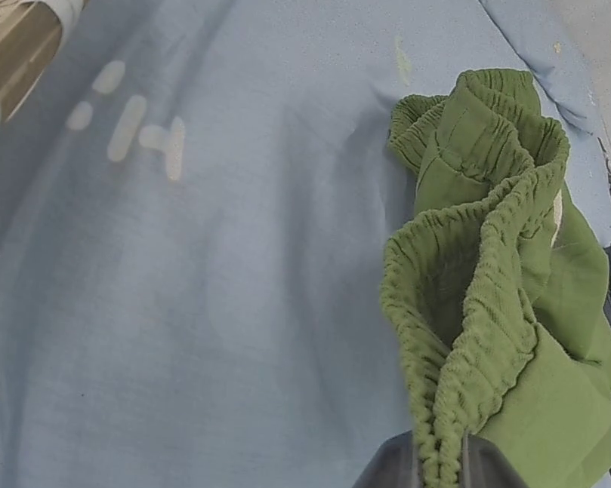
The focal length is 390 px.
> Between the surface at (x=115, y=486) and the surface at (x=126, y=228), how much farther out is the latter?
The surface at (x=126, y=228) is 2.5cm farther back.
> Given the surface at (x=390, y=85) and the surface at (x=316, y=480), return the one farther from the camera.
The surface at (x=390, y=85) is farther.
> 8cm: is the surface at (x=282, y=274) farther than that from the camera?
yes
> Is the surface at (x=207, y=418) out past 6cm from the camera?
yes
